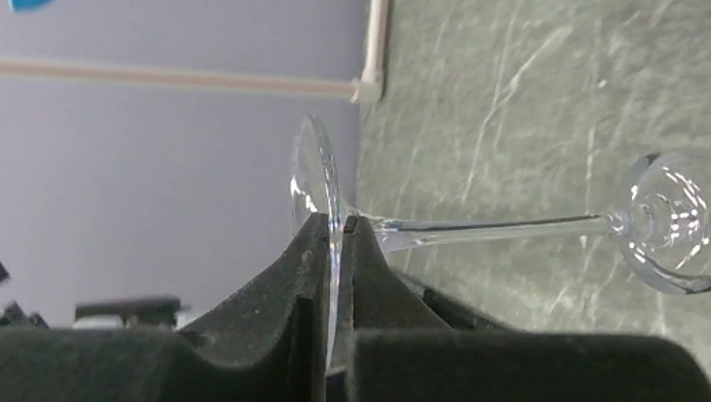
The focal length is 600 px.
* **the surface at (376, 258) depth (from camera) (inches):** 4
* **true distance the surface at (376, 258) to the surface at (143, 101) (inches):** 34
* **greater camera distance (the surface at (53, 291), the surface at (358, 262)):** surface at (53, 291)
